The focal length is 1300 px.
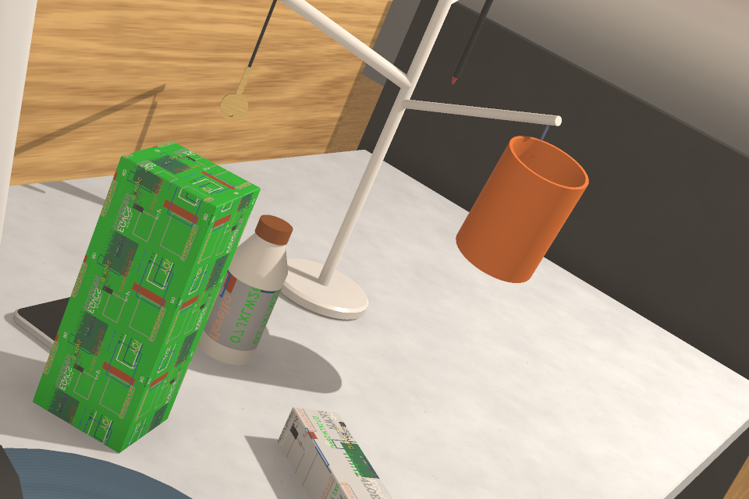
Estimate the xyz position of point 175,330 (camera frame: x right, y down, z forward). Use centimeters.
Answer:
(-14.1, 5.7, 92.2)

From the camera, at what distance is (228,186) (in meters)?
0.92

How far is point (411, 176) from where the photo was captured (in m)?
1.86

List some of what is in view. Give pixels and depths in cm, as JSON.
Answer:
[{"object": "bottle", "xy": [248, 294], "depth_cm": 110.9}, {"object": "key", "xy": [236, 100], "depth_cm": 125.3}]

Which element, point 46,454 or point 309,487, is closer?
point 46,454

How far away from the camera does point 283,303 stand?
1.29 metres

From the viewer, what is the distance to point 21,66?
479 millimetres

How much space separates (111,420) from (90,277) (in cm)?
10.6

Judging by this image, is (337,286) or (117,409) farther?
(337,286)

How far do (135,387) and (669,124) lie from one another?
3.125 ft

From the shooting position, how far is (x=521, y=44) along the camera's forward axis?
5.741ft

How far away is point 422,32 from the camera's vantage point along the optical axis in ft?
5.97

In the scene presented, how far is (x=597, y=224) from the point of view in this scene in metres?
1.73

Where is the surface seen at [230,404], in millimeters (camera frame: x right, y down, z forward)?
(-118, 127, 1073)

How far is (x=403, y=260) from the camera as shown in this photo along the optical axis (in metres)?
1.54

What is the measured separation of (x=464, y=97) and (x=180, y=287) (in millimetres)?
969

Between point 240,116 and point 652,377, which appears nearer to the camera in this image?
point 240,116

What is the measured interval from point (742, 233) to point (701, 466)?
38.0 cm
